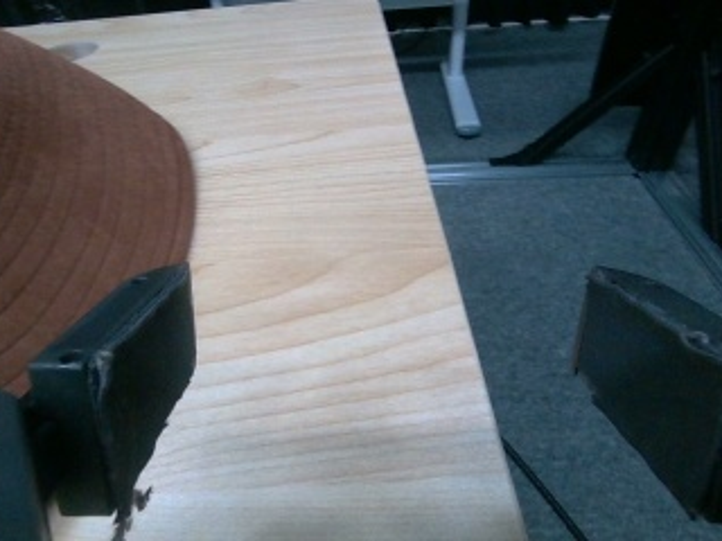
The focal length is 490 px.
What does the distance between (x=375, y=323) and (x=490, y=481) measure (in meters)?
0.059

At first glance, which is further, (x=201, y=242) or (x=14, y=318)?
(x=201, y=242)

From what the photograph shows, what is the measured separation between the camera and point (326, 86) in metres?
0.296

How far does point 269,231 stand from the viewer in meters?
0.198

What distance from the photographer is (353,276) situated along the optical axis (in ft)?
0.583

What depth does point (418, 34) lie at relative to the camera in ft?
6.779

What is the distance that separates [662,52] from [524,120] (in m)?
0.437

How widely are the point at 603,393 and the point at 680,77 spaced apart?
1.260m

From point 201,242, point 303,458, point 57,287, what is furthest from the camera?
point 201,242

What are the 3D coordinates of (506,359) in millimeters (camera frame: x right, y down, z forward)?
(255, 157, 878)

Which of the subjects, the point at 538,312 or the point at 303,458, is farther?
the point at 538,312

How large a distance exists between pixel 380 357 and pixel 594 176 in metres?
1.270

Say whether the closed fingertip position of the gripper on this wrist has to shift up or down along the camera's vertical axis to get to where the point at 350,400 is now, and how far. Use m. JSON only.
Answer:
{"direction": "down", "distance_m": 0.031}

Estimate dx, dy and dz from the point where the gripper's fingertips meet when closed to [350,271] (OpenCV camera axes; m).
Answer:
(-0.007, -0.006, 0.067)

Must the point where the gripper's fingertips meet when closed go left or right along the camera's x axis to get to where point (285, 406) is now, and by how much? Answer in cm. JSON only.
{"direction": "left", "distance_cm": 2.5}

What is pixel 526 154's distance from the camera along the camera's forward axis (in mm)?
1277

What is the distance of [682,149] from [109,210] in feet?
4.927

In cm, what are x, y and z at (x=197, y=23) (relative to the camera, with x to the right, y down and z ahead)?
(-13.8, -20.8, 40.4)

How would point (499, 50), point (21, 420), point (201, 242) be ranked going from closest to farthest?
point (21, 420) → point (201, 242) → point (499, 50)

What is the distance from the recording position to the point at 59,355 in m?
0.061

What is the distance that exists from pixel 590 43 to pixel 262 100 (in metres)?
2.020

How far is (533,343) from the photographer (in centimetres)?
90.0

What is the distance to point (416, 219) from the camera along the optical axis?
0.656 ft

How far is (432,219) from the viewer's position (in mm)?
200

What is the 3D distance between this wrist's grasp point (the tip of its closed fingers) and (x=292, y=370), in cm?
5.0

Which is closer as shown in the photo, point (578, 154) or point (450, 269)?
point (450, 269)

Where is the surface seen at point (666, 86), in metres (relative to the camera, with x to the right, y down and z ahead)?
(0.672, -0.406, 1.109)
